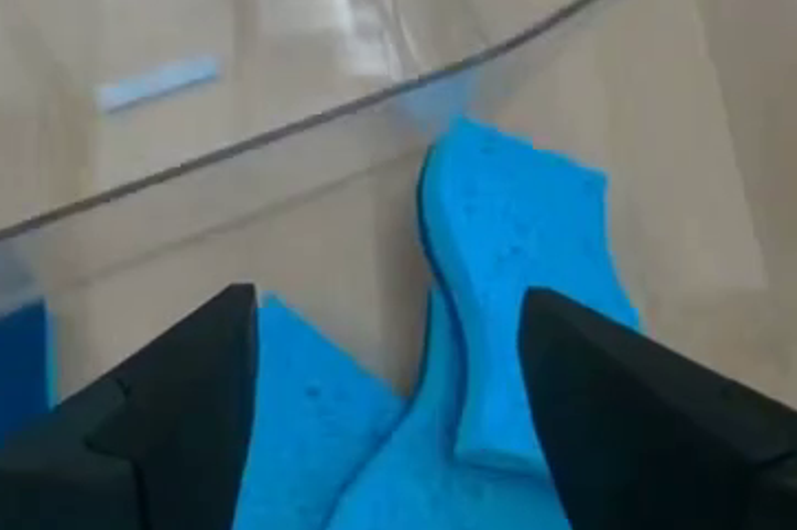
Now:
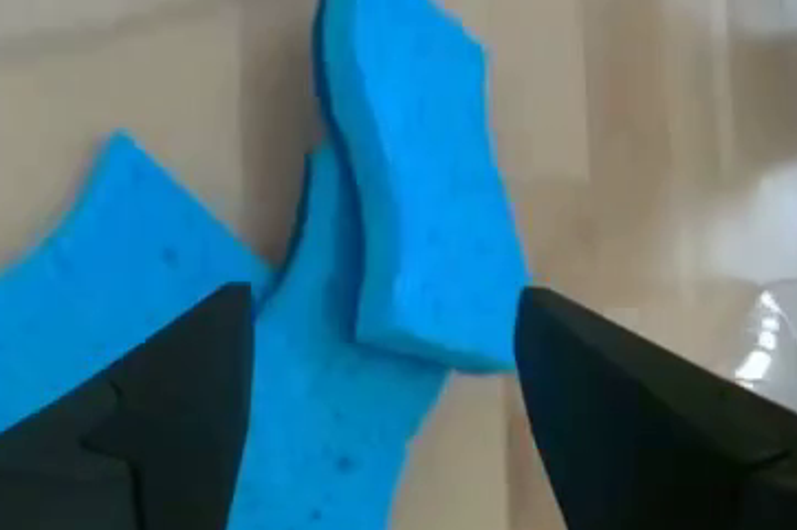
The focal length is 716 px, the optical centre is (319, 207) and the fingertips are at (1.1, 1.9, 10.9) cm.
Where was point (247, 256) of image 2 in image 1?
[385, 393]
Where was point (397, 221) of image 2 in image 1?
[485, 340]
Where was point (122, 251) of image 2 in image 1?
[275, 396]
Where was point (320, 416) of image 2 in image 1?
out of view
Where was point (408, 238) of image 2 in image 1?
[498, 356]
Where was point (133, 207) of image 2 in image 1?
[279, 353]
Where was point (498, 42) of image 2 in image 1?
[628, 172]
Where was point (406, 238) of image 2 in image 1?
[495, 356]
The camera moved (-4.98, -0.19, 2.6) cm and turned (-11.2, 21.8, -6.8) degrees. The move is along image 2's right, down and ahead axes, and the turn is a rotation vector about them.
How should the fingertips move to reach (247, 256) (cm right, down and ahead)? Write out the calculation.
In image 1: (385, 393)
Lens distortion: small
Without the rotation = (385, 393) rotated by (11.2, -21.8, 6.8) degrees = (94, 242)
Shift in x = 94 - 247 = -153 px
Pixels from centre = 94 - 319 = -225 px
Depth = (focal length * move right - pixels from centre * move ahead) / shift = (716 * (-4.98) - (-225) * 2.6) / (-153) = (-3565.68 - (-585)) / (-153) = -2980.68 / (-153) = 19.5 cm
Right of the camera = (x - centre x) * depth / focal length = (247 - 319) * 19.5 / 716 = -2.0 cm
Down from the camera = (y - centre y) * depth / focal length = (256 - 207) * 19.5 / 716 = 1.3 cm
From the fingertips = (right, down, depth) - fingertips = (-2.0, 1.3, 19.5) - (1.1, 1.9, 10.9) = (-3.1, -0.6, 8.6) cm
Between the fingers? no
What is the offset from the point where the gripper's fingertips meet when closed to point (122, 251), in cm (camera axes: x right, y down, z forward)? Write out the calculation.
In image 1: (275, 396)
Lens distortion: small
Without the rotation = (275, 396) rotated by (11.2, -21.8, 6.8) degrees = (-30, 239)
Shift in x = -30 - 122 = -152 px
Pixels from centre = -30 - 319 = -349 px
Depth = (focal length * move right - pixels from centre * move ahead) / shift = (716 * (-4.98) - (-349) * 2.6) / (-152) = (-3565.68 - (-907.4)) / (-152) = -2658.28 / (-152) = 17.5 cm
Right of the camera = (x - centre x) * depth / focal length = (122 - 319) * 17.5 / 716 = -4.8 cm
Down from the camera = (y - centre y) * depth / focal length = (251 - 207) * 17.5 / 716 = 1.1 cm
From the fingertips = (right, down, depth) - fingertips = (-4.8, 1.1, 17.5) - (1.1, 1.9, 10.9) = (-5.9, -0.8, 6.6) cm
Between the fingers? no
